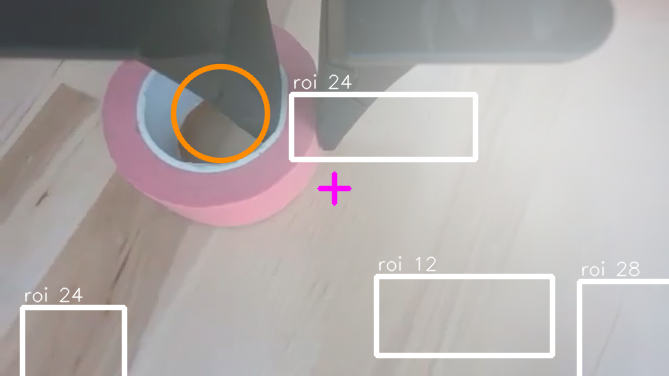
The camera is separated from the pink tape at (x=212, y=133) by 121 mm.
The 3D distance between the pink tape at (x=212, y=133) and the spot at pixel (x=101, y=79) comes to 56 mm.
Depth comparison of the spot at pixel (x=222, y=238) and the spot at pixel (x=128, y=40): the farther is the spot at pixel (x=222, y=238).
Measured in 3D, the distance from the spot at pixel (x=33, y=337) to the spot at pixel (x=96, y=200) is 46 mm.
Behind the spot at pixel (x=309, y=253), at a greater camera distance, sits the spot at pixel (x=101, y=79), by 27 mm.
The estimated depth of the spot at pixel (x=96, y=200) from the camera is 118 mm.
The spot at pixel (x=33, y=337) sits 105 mm from the camera.
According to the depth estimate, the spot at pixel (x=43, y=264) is 112 mm from the camera.
